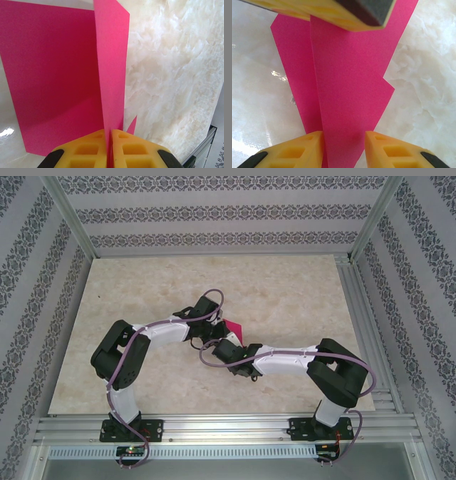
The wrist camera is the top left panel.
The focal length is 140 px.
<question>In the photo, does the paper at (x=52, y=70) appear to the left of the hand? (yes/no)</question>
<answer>yes</answer>
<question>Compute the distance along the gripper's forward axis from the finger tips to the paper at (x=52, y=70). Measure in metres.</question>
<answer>0.018m</answer>
